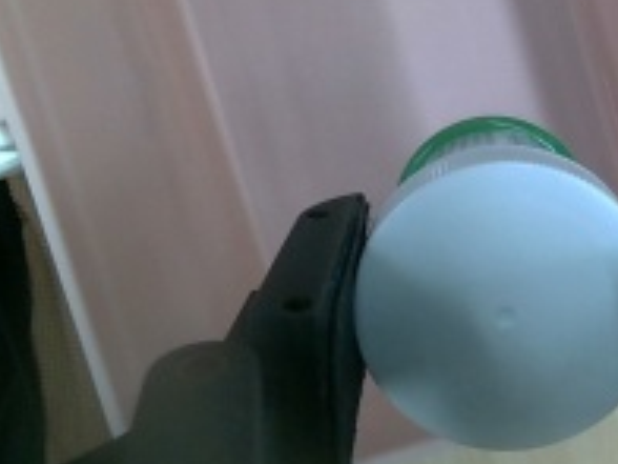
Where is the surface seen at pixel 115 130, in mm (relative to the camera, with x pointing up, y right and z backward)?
(27, -51, -197)

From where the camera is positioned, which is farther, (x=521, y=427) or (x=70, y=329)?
(x=70, y=329)

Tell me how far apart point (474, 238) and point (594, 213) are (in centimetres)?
1.5

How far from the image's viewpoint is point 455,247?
0.08m

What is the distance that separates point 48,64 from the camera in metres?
0.17

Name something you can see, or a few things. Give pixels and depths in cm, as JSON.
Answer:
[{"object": "small bottle", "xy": [502, 317], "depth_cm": 8.3}, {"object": "open pink box", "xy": [146, 222], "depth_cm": 20.0}]

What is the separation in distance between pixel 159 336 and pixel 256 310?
0.380 ft

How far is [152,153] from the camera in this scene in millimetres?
219

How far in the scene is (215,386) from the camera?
0.07m

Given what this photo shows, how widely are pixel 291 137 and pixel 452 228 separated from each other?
0.20 metres

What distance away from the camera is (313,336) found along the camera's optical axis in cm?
7.5

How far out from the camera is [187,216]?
0.754 feet

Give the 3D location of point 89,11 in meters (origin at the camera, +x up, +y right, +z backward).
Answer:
(0.062, -0.060, -0.203)

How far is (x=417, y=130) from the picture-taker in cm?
26.5

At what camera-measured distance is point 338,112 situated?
0.27m

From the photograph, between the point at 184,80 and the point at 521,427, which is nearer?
the point at 521,427

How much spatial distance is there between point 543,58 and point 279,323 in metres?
0.21

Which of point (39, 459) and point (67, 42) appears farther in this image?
point (39, 459)
